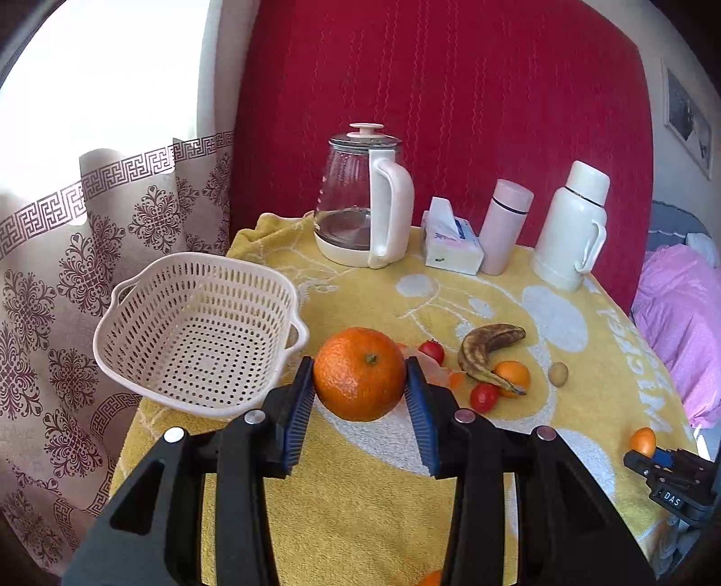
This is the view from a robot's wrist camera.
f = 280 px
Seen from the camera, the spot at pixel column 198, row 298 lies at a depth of 27 cm.
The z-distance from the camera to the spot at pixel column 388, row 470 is 19 cm.
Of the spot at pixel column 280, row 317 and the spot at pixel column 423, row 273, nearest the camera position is the spot at pixel column 280, row 317.
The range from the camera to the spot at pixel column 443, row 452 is 7 cm.
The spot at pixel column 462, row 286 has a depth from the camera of 40 cm.
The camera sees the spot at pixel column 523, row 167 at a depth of 72 cm.
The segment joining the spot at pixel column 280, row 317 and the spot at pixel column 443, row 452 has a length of 23 cm.
